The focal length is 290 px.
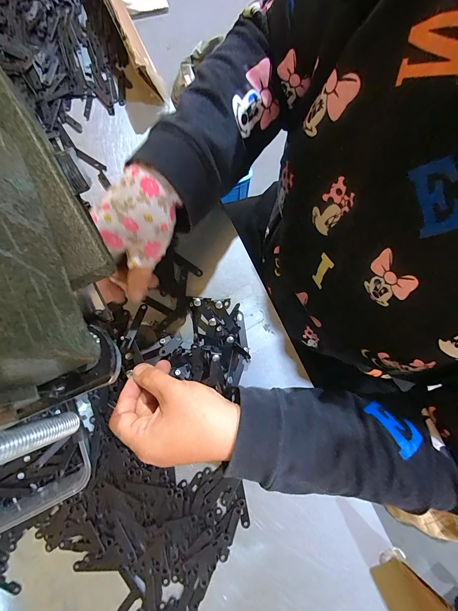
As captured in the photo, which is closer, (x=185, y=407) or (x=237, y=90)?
(x=185, y=407)

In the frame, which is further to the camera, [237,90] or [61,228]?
[237,90]

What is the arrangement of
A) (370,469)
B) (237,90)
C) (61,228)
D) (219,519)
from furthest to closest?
(219,519) → (237,90) → (370,469) → (61,228)

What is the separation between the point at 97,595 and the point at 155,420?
204 millimetres

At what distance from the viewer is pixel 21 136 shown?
131 millimetres

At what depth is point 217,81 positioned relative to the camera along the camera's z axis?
265 millimetres

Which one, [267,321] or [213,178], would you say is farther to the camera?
[267,321]

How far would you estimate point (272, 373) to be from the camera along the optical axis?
322 millimetres

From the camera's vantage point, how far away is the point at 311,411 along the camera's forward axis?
24.9 cm

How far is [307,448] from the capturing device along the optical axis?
227 mm

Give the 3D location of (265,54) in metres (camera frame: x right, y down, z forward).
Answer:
(0.033, -0.233, 0.270)

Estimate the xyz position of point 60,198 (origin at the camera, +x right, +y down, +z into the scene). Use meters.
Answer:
(-0.087, -0.055, 0.151)

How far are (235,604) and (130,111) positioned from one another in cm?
57.7

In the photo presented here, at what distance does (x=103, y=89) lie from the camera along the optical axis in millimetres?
397

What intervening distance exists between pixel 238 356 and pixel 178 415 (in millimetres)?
114

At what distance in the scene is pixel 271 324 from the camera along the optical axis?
0.333 metres

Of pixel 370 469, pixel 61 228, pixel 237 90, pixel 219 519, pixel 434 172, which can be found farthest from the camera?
pixel 219 519

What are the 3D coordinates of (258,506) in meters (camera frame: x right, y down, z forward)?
(0.030, 0.204, 0.296)

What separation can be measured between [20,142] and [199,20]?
5.990 ft

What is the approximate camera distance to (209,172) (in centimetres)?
26.4

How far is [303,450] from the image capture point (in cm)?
22.6

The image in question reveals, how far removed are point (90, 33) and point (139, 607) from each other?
0.696 m

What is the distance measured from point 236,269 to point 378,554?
327mm
